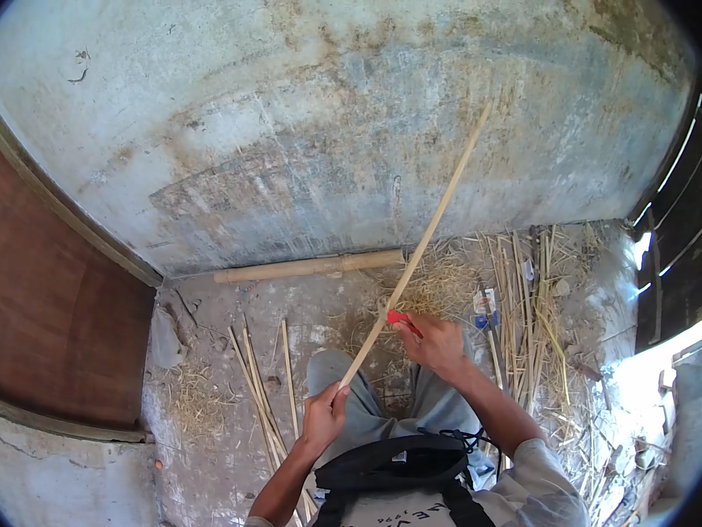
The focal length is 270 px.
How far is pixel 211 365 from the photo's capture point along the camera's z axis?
0.98m

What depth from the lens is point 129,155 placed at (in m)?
0.57

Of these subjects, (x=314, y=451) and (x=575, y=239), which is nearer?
(x=314, y=451)

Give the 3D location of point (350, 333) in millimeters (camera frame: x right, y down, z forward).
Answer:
(-1, 258, 989)

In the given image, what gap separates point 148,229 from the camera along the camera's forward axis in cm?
87.0

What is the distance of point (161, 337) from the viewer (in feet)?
3.27

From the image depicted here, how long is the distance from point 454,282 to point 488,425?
26.80 inches

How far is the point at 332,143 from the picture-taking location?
682 mm

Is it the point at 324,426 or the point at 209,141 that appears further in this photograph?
the point at 209,141

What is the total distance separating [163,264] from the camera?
43.33 inches

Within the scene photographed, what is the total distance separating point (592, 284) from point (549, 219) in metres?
0.37

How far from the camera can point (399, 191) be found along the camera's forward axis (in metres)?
0.86

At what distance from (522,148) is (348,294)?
32.74 inches

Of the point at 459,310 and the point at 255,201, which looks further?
the point at 459,310

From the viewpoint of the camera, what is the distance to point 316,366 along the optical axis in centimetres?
57.8

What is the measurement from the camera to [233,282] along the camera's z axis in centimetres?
113.9

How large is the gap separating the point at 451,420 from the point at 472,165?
71.8 cm

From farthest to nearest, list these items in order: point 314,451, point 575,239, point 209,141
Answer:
point 575,239, point 209,141, point 314,451

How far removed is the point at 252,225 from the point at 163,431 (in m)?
1.04

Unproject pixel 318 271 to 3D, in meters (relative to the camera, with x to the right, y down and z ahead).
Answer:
(-0.132, 0.032, 1.081)

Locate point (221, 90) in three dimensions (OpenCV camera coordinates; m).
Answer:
(-0.301, -0.412, 0.492)

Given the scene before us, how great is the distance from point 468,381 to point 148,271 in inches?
55.09

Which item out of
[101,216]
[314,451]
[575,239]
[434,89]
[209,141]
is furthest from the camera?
[575,239]
